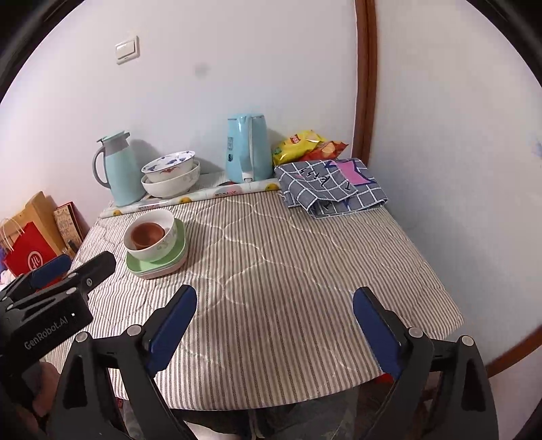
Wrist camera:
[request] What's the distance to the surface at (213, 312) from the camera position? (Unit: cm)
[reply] I'd say 30.8 cm.
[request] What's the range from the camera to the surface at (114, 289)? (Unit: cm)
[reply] Around 33.0 cm.
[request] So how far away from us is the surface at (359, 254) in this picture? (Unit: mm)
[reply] It's about 396 mm away.
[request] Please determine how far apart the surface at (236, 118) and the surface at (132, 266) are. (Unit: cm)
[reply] It's about 44.5 cm.
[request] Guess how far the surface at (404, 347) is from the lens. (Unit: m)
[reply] Its depth is about 0.063 m.
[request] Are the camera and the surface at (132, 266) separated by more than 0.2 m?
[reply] yes
